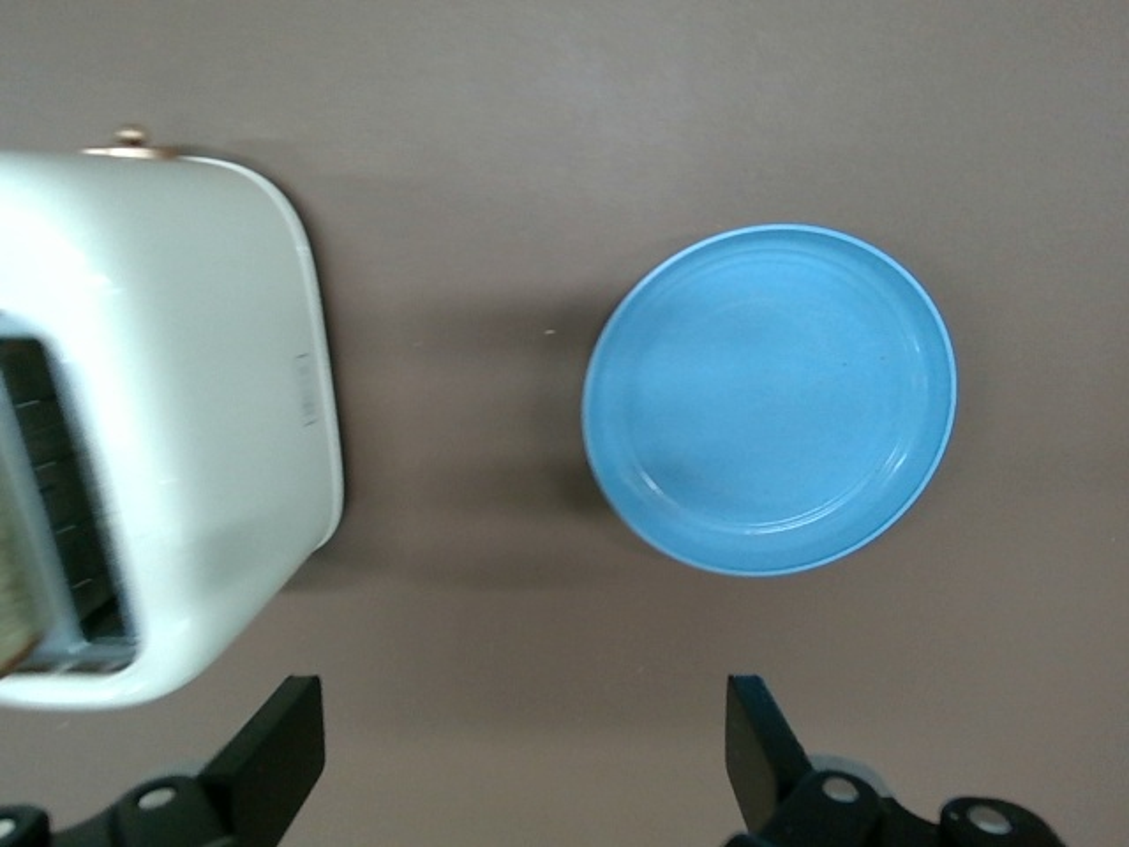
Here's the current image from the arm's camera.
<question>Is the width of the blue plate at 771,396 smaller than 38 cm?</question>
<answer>Yes</answer>
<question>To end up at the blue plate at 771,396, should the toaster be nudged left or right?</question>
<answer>Right</answer>
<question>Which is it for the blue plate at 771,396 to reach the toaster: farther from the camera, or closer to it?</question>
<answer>Closer</answer>
